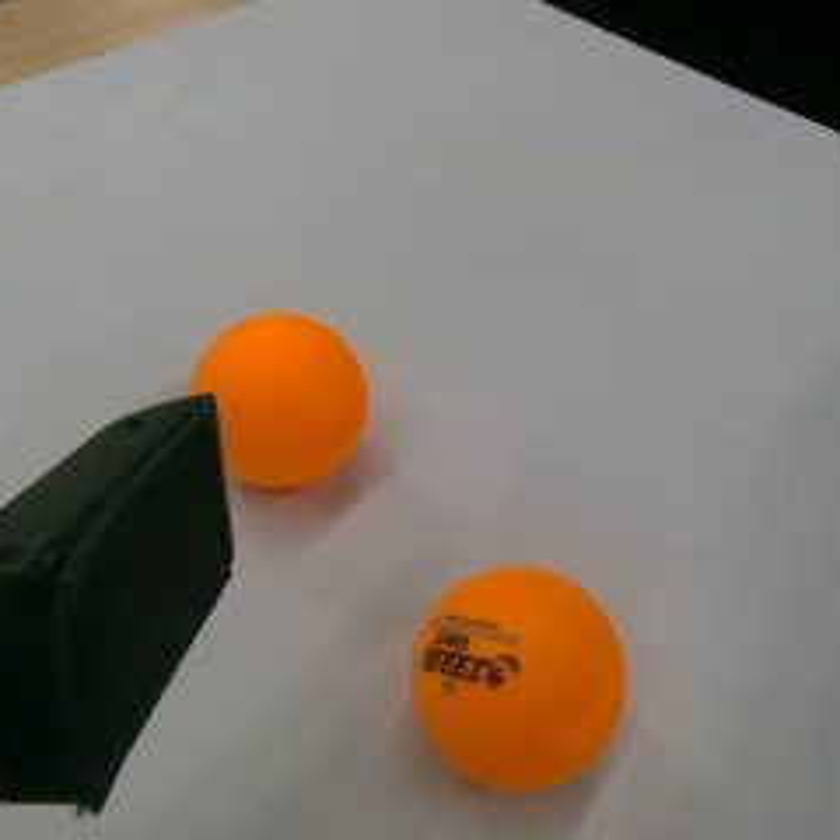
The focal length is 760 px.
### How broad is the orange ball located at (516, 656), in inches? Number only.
1.5

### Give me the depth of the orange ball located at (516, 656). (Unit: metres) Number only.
0.126

